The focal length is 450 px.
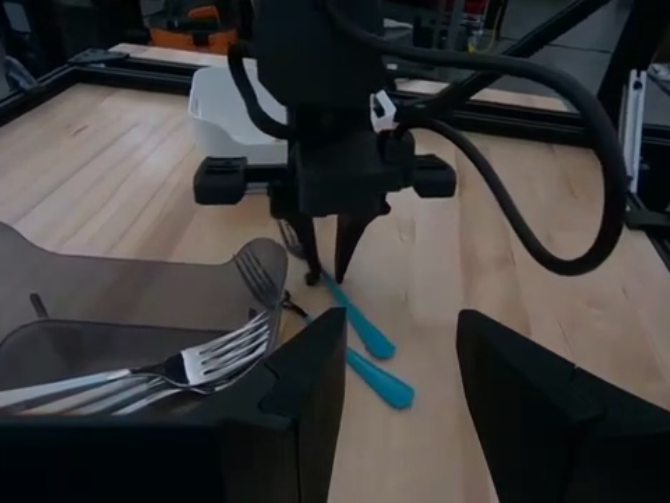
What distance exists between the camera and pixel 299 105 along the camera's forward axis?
223 millimetres

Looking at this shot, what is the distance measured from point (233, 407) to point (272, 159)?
39.8cm

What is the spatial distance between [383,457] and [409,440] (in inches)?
0.77

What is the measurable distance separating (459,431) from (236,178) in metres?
0.22

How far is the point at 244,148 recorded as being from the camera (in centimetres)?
43.0

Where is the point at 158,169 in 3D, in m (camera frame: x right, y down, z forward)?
(-0.183, -0.085, 0.484)

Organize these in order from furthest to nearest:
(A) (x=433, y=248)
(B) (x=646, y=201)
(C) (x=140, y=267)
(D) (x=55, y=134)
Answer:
(B) (x=646, y=201)
(D) (x=55, y=134)
(A) (x=433, y=248)
(C) (x=140, y=267)

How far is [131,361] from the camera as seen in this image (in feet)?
0.98

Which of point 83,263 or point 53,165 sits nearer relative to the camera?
point 83,263

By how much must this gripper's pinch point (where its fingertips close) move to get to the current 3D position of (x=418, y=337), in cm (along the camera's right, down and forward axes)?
(4.3, 4.2, 21.8)

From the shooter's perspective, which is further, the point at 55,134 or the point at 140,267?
the point at 55,134

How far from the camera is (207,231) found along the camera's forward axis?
409 millimetres

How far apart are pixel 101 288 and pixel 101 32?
2783 millimetres

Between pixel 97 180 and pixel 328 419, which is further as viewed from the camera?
pixel 97 180

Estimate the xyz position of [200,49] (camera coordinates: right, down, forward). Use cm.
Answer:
(-71.3, -107.4, 246.4)

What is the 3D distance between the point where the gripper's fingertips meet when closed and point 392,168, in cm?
16.8

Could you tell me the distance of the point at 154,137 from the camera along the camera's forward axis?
0.54m

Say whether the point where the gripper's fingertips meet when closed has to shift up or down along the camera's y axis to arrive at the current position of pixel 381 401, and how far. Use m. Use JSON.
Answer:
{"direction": "down", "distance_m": 0.075}

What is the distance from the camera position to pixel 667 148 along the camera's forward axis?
570mm

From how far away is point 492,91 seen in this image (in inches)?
28.21

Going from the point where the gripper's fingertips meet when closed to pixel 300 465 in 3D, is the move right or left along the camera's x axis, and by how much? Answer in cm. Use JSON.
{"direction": "left", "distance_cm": 2.3}

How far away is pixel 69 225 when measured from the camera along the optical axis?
1.334 ft

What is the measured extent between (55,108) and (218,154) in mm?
297

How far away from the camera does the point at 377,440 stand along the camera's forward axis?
263mm

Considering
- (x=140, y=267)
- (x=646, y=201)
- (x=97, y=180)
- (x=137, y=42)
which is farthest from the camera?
(x=137, y=42)

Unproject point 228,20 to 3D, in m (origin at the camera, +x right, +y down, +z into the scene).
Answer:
(-0.590, -1.285, 2.565)

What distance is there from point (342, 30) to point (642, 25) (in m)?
0.49
